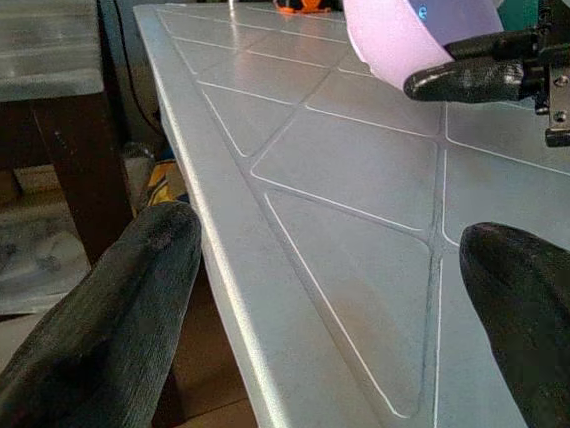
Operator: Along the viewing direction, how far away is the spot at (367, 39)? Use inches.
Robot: 9.6 inches
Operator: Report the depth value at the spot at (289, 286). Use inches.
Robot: 6.1 inches
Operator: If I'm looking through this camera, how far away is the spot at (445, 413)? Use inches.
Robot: 4.5 inches
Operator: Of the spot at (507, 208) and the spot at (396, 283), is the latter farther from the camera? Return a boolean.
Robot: False
